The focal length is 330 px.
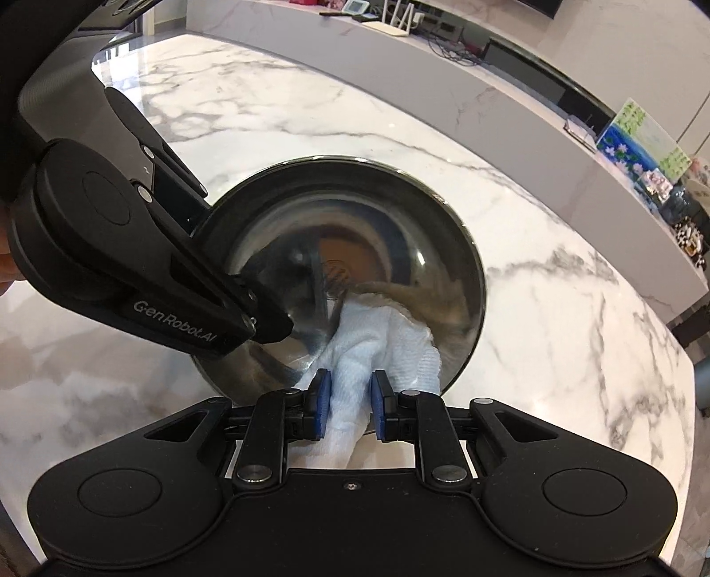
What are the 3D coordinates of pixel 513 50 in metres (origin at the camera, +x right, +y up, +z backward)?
(0.638, 0.985, -0.928)

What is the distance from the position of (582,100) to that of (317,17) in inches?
44.53

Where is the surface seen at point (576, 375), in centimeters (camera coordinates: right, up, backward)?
(15.0, -5.1, -18.3)

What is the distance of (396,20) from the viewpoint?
1023mm

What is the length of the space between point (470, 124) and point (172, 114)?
1.096 meters

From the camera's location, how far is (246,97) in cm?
26.3

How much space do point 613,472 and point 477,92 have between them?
1.229 m

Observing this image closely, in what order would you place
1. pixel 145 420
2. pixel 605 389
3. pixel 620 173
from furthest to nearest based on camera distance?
pixel 620 173
pixel 605 389
pixel 145 420

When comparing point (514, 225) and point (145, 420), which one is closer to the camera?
point (145, 420)

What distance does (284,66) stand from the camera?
1.071ft

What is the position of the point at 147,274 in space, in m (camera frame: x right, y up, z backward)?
(-0.046, 0.005, -0.064)

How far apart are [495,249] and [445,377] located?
5.43 inches

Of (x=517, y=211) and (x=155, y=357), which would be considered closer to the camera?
(x=155, y=357)

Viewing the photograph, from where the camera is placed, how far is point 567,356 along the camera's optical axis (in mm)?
189

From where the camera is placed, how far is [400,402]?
0.323 feet

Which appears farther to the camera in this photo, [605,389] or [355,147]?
[355,147]

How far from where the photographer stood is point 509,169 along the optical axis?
104.5cm

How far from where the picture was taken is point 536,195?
1.035 m

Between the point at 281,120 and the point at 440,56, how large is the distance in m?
1.055

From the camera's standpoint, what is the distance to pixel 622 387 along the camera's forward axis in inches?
7.43

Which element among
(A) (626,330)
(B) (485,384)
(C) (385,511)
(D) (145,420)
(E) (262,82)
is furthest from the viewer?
(E) (262,82)

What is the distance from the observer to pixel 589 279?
244 millimetres
